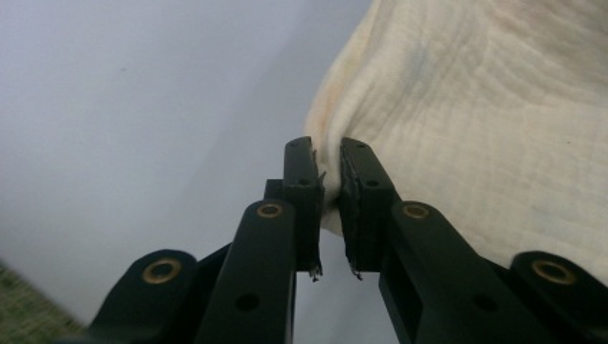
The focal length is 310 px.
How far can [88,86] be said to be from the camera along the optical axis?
22.8 cm

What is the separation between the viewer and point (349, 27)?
232mm

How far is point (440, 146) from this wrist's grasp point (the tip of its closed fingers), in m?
0.08

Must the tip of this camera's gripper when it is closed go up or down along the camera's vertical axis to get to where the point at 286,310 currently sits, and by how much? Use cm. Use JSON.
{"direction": "down", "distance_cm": 2.0}

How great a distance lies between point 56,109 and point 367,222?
0.25 meters

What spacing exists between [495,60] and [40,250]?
0.989ft

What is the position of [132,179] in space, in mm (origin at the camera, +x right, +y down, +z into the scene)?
(-118, 5, 213)

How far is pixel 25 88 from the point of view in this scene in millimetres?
229

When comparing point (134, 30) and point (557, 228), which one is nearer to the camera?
point (557, 228)

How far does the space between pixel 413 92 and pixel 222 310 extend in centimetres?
13.7

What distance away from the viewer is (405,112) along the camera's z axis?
153 mm

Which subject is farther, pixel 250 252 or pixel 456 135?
pixel 456 135

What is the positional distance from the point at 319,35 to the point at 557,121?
0.525ft

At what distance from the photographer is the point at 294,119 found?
219mm

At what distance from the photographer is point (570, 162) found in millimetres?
162

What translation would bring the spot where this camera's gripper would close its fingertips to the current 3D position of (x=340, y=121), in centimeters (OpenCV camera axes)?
(0.5, -2.2, 1.2)

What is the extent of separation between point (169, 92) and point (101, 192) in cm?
8.4

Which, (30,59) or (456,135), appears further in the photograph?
(30,59)

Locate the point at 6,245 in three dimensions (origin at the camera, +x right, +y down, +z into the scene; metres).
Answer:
(-0.198, 0.049, 0.206)

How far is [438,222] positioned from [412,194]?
0.08 metres

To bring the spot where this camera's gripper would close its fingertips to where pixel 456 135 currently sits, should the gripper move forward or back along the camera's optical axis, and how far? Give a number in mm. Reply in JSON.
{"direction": "forward", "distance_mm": 53}

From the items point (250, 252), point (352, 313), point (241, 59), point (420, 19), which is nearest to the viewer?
point (250, 252)

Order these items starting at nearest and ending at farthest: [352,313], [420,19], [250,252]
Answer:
[250,252], [420,19], [352,313]

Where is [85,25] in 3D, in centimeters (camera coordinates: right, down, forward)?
(-16.9, -11.4, 23.9)

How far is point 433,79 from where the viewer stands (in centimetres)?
16.0

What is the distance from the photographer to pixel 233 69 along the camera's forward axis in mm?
228

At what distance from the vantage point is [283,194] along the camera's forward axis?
0.279 ft
